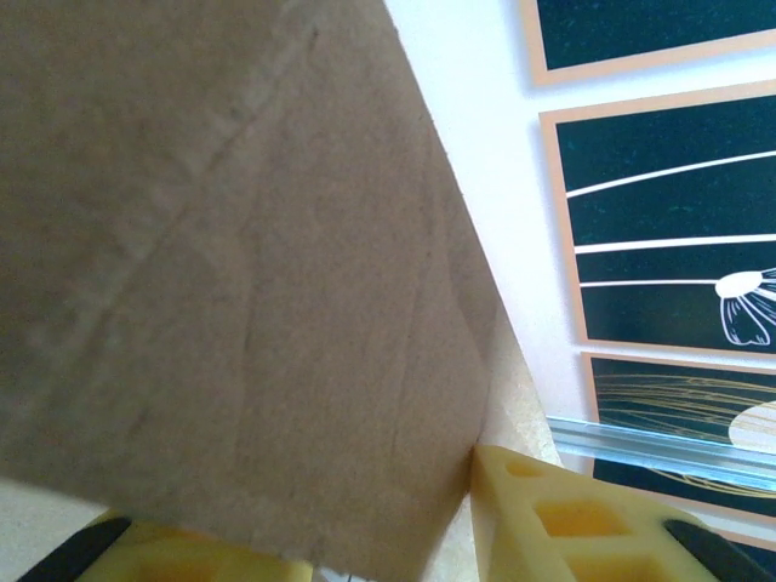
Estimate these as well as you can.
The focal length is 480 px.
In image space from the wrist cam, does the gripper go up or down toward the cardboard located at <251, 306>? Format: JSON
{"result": "up"}
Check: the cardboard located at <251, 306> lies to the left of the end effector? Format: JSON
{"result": true}
